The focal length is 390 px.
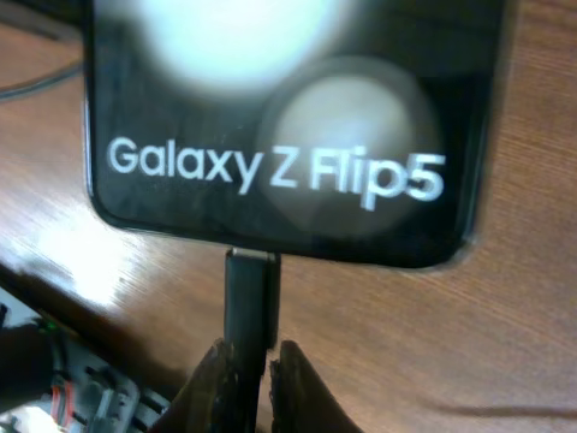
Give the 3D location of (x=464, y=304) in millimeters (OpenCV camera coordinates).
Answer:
(108, 55, 249)

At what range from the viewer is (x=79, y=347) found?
296mm

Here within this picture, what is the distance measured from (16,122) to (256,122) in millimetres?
419

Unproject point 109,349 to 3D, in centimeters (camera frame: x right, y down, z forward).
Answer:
(-15.3, 11.3, 32.1)

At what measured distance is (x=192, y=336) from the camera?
0.985ft

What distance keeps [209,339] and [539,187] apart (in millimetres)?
243

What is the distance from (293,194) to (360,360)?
0.228 metres

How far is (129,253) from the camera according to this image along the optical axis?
0.322m

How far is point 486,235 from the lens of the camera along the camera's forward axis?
248 millimetres

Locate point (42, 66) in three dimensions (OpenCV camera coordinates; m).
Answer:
(-0.244, -0.149, 0.366)

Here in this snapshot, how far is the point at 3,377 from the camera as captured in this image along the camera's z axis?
0.251 m

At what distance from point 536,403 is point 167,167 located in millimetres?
261

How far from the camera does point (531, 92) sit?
0.810 feet

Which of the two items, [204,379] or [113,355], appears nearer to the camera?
[204,379]

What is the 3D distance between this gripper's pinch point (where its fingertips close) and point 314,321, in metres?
0.186

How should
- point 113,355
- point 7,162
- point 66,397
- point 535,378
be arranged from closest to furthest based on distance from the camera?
point 535,378 → point 66,397 → point 113,355 → point 7,162

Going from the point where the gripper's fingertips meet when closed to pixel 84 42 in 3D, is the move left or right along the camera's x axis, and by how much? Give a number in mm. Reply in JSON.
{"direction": "left", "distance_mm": 30}

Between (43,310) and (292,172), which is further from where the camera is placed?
(43,310)

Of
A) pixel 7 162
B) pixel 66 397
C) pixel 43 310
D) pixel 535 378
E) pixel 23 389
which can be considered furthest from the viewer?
pixel 7 162

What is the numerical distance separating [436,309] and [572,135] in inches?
5.10

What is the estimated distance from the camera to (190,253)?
0.305 meters

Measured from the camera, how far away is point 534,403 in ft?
0.773

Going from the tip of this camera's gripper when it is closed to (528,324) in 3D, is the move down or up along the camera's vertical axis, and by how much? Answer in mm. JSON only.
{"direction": "down", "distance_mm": 29}

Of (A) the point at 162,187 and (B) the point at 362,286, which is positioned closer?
(A) the point at 162,187

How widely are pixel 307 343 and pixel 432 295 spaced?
8.9 centimetres

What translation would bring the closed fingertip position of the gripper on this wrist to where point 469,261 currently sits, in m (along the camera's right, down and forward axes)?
(0.119, -0.007, 0.155)

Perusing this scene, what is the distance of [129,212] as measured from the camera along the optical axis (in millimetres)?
72
